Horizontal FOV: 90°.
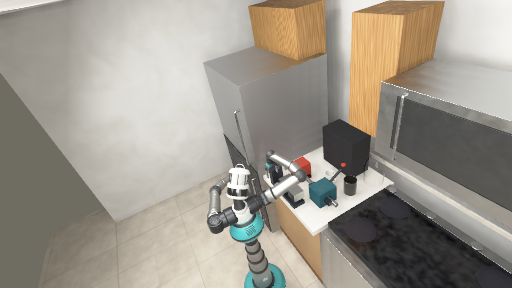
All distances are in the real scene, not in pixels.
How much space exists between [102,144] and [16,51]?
1166 mm

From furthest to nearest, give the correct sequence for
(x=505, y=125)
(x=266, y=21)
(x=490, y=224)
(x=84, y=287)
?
(x=84, y=287), (x=266, y=21), (x=490, y=224), (x=505, y=125)

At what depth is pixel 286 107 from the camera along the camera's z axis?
7.403ft

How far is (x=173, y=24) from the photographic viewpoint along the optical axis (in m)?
2.83

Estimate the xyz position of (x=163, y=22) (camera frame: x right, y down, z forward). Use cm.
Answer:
(-100.4, -131.9, 277.6)

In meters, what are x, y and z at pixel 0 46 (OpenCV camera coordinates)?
(-2.281, -0.871, 2.285)

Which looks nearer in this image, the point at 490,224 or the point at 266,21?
the point at 490,224

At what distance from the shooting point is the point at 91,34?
8.334ft

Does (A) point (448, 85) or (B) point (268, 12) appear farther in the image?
(B) point (268, 12)

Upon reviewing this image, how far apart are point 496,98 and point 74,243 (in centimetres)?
443.4

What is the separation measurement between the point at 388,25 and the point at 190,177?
3.21 m

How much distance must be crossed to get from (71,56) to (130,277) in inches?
95.58

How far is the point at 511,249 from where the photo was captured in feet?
5.71

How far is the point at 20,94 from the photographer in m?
2.50

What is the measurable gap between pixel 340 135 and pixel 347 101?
611 mm

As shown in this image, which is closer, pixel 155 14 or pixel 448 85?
pixel 448 85

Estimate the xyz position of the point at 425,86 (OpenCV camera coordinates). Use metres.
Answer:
(0.825, -0.280, 1.245)

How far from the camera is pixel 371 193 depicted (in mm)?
2090

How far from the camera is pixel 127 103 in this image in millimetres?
2974

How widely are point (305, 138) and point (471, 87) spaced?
147.4 centimetres

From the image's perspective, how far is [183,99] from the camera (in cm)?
325.4

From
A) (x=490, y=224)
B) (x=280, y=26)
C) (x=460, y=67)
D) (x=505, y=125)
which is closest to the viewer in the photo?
(x=505, y=125)

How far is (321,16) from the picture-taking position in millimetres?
2103
